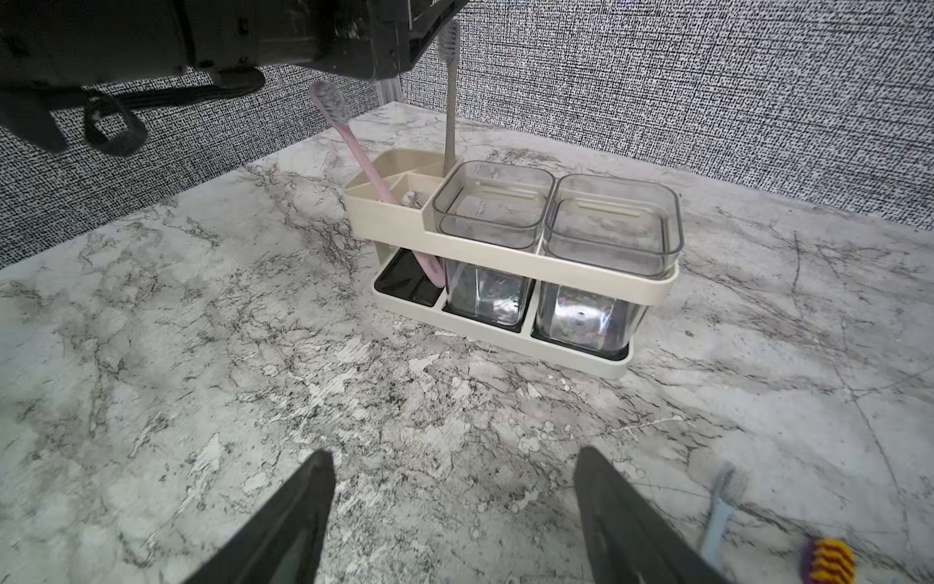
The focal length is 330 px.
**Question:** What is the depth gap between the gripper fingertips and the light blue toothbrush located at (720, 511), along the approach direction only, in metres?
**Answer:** 0.052 m

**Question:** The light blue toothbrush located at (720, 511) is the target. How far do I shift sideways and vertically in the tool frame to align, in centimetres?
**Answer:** Right by 15.2 cm / down by 10.5 cm

